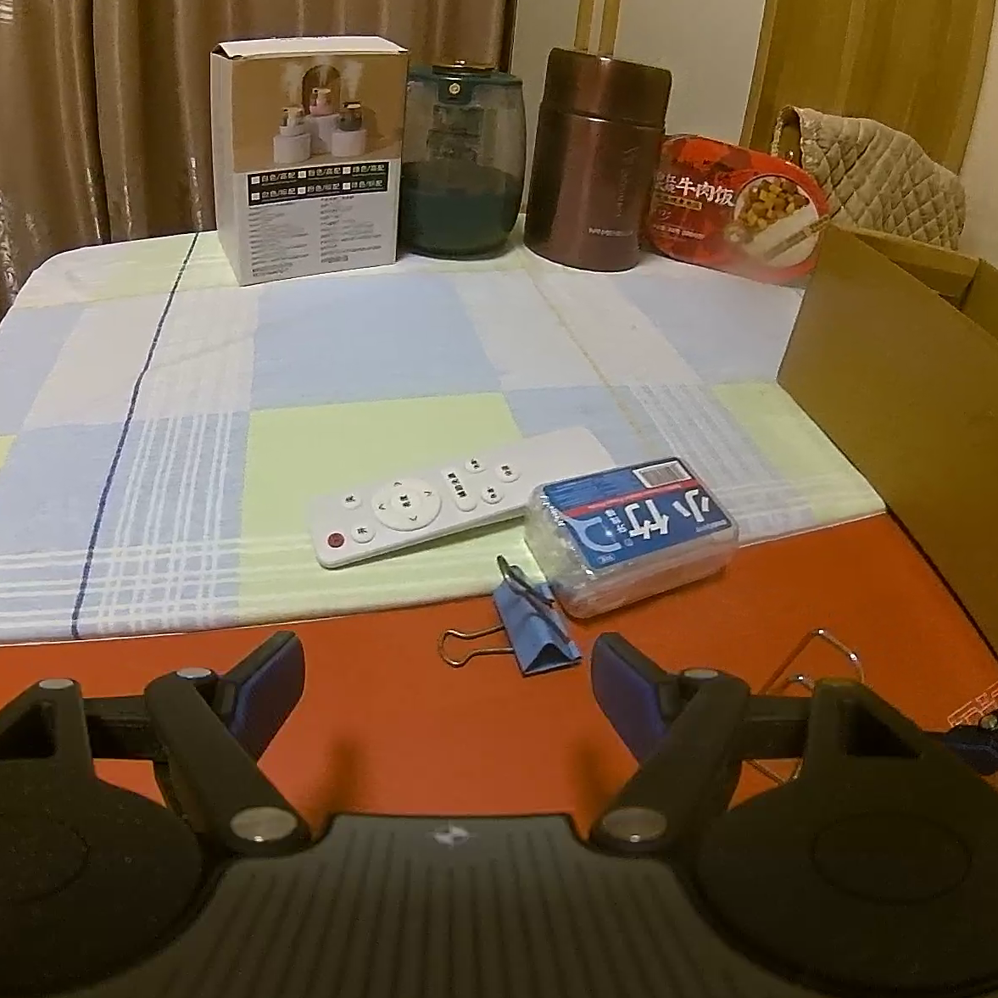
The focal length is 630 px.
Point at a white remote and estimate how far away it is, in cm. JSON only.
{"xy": [483, 488], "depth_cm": 28.5}
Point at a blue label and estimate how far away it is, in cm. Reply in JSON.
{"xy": [629, 511], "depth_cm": 25.9}
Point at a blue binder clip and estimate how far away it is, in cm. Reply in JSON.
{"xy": [531, 618], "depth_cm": 23.7}
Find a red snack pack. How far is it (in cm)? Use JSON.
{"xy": [733, 209], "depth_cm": 53.4}
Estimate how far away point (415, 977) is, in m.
0.040
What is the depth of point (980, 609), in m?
0.250
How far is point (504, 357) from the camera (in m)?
0.402
